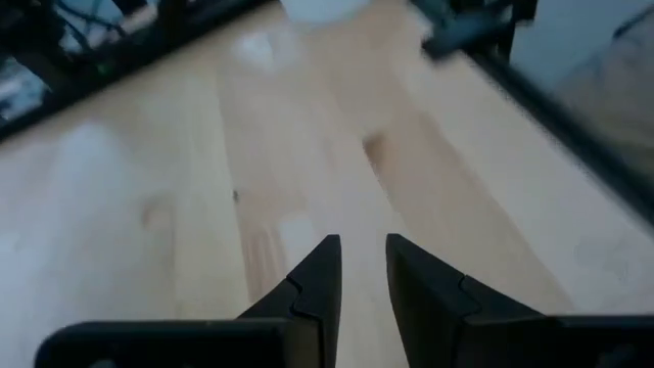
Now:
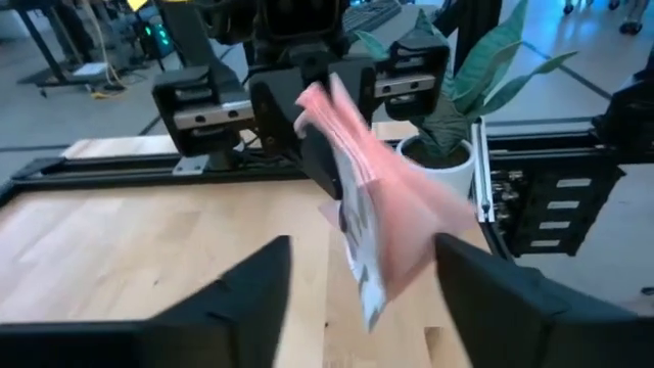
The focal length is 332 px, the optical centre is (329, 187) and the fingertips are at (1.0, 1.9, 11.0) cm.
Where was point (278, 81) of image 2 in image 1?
out of view
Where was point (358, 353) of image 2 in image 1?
[281, 213]
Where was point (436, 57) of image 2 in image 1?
out of view
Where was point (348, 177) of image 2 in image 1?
out of view
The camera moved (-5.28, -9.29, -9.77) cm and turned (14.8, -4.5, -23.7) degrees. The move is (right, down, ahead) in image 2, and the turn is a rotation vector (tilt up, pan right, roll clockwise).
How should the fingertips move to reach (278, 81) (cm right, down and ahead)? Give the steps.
Match in image 1: out of view, so can't triangulate
Depth: about 18.2 cm
Right of the camera = (x - centre x) * depth / focal length = (278 - 329) * 18.2 / 332 = -2.8 cm
Down from the camera = (y - centre y) * depth / focal length = (81 - 187) * 18.2 / 332 = -5.8 cm
From the fingertips = (right, down, depth) - fingertips = (-2.8, -5.8, 18.2) - (1.0, 1.9, 11.0) = (-3.8, -7.7, 7.2) cm
Between the fingers? no
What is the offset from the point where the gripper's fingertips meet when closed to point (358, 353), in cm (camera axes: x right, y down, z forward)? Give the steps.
Match in image 1: (281, 213)
Lens distortion: small
Without the rotation = (281, 213) rotated by (-14.8, 4.5, 23.7) degrees = (281, 282)
Shift in x = 281 - 358 = -77 px
Pixels from centre = 281 - 329 = -48 px
Depth = (focal length * move right - pixels from centre * move ahead) / shift = (332 * (-5.28) - (-48) * (-9.77)) / (-77) = (-1752.96 - 468.96) / (-77) = -2221.92 / (-77) = 28.9 cm
Right of the camera = (x - centre x) * depth / focal length = (358 - 329) * 28.9 / 332 = 2.5 cm
Down from the camera = (y - centre y) * depth / focal length = (353 - 187) * 28.9 / 332 = 14.4 cm
From the fingertips = (right, down, depth) - fingertips = (2.5, 14.4, 28.9) - (1.0, 1.9, 11.0) = (1.5, 12.5, 17.9) cm
Between the fingers? no
